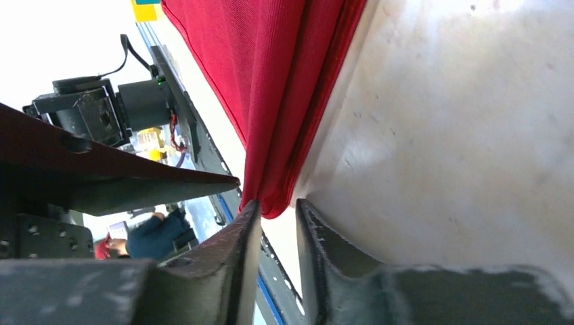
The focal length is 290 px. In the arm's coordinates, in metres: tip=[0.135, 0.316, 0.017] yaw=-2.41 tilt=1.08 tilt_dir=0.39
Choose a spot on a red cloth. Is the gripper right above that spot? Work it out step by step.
Red cloth: at (268, 45)
Where the gripper would land: (289, 201)
Error right in the image ≈ 0.007 m, after correcting for the viewing angle (in raw pixels, the point is left of the landing spot)
Error up in the image ≈ 0.078 m
Image right, in the arm's axes = (cos(yaw), sin(yaw)) = (cos(-2.41), sin(-2.41)) = (-0.744, -0.668)
Image up, in the arm's axes = (-sin(yaw), cos(yaw)) = (0.668, -0.744)
Move = error right · image right + error up · image up = 0.007 · (-0.744, -0.668) + 0.078 · (0.668, -0.744) = (0.047, -0.063) m
New position = tip + move = (0.135, 0.316) + (0.047, -0.063) = (0.182, 0.253) m
Length of the move = √(0.047² + (-0.063)²) = 0.079 m
Lined up (within 0.02 m)? 0.079 ≥ 0.02, so no
